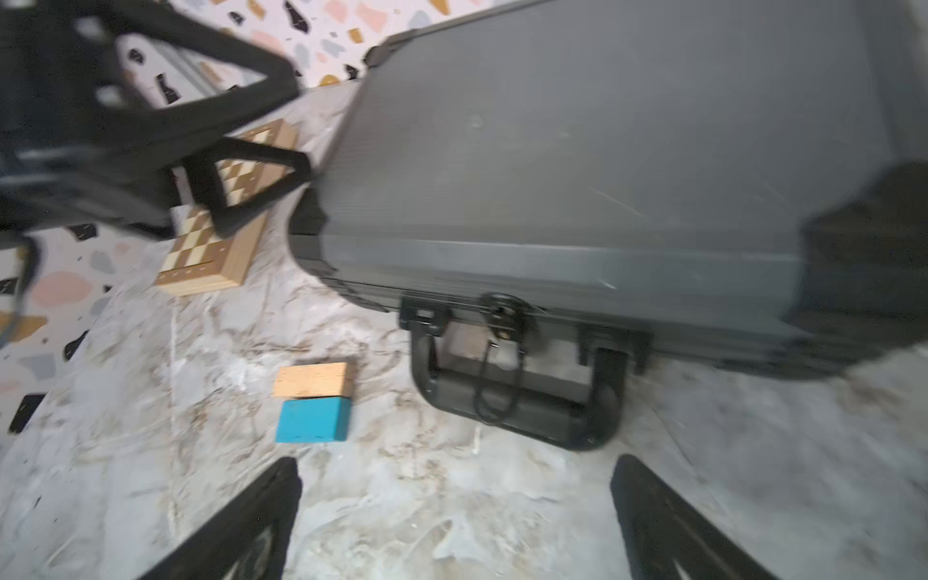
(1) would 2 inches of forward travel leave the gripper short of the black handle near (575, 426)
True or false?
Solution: true
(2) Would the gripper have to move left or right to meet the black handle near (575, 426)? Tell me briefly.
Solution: Confirmed: right.
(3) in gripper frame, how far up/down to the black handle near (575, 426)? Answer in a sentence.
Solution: The gripper should go 2.3 inches down.
